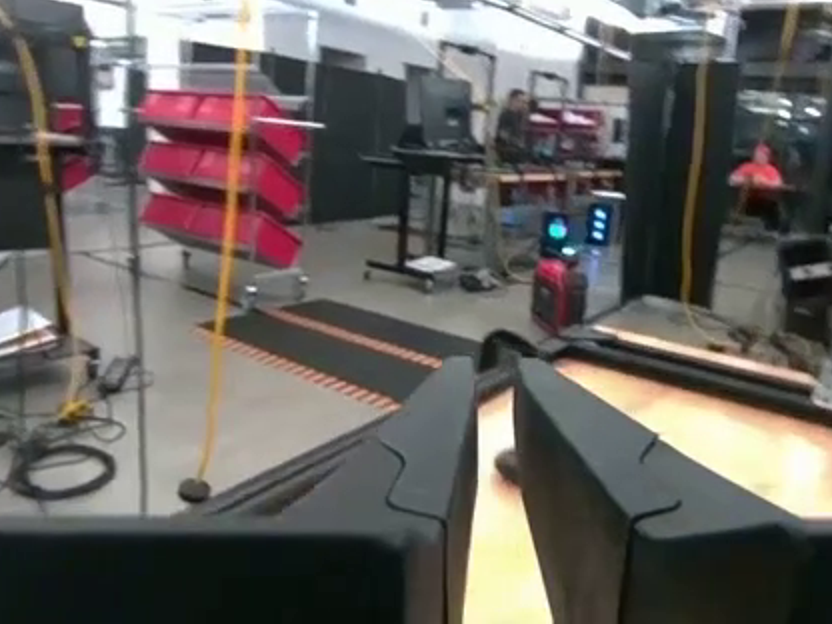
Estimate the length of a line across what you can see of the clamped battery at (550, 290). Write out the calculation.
True span ≈ 30.4 cm
Opposite edges: (532, 289), (584, 292)
Span in pixels = √((584 − 532)² + (292 − 289)²) = 52 px
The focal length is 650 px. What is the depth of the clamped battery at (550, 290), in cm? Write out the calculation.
Distance from the camera = focal length × true span / span in pixels = 650 × 30.4 / 52 = 380.0 cm
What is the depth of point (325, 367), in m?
2.93
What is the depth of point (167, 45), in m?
4.49
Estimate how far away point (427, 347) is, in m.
3.32
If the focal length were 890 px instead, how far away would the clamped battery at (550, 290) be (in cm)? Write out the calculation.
Distance from the camera = focal length × true span / span in pixels = 890 × 30.4 / 52 = 520.3 cm
